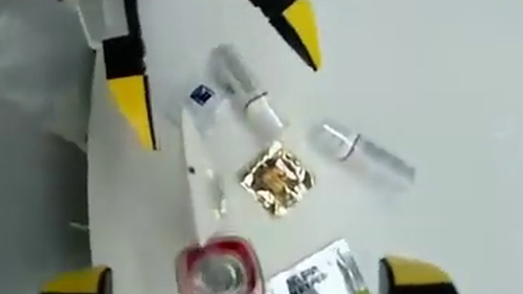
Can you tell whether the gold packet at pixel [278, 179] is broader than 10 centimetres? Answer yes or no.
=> No.
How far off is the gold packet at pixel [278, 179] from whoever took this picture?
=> Close to 29.9 centimetres.
